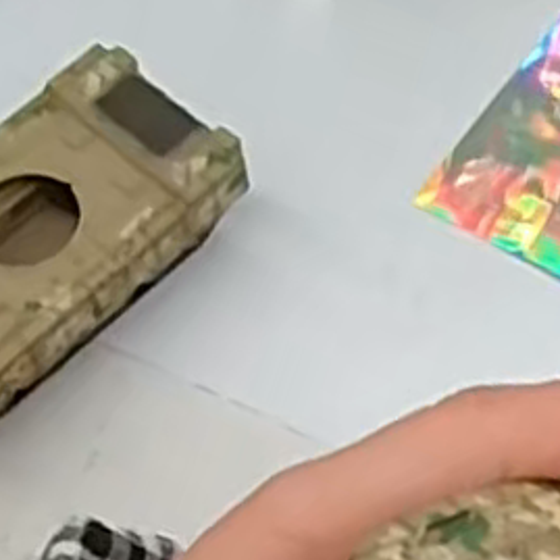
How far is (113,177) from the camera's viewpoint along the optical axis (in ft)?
0.982

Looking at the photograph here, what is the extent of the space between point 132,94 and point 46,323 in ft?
0.201

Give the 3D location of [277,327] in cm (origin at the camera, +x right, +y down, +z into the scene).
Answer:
(0.0, 1.1, 30.4)

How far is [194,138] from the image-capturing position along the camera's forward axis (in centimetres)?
30.1

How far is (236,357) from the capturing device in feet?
0.990

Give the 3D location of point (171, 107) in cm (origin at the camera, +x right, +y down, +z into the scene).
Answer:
(-2.5, -3.9, 30.9)

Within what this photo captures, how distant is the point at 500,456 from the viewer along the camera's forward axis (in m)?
0.180

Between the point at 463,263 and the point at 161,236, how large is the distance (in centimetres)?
7.1

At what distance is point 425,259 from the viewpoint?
12.19 inches

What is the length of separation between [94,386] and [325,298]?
57mm

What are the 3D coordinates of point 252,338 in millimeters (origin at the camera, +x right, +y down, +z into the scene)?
(-6, 14, 303)

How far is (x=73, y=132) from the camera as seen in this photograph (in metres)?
0.307

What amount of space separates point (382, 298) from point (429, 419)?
122 millimetres

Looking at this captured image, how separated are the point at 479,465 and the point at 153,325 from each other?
139 millimetres

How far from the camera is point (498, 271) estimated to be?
30.6cm

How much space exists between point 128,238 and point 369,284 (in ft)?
0.190

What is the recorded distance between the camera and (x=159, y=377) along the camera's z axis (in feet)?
0.985

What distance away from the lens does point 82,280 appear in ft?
0.942
